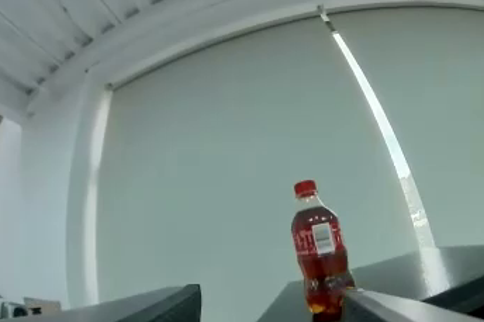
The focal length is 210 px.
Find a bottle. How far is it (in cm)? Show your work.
Location: (321, 269)
Edges: (297, 255), (344, 245)
Apparent size = √((344 - 297)² + (255 - 245)²) = 48 px
Actual size ≈ 5.5 cm
Depth = focal length × actual size / apparent size = 210 × 5.5 / 48 = 24.1 cm
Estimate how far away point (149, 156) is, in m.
1.189
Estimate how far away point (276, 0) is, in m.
1.231
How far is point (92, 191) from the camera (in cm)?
117.7
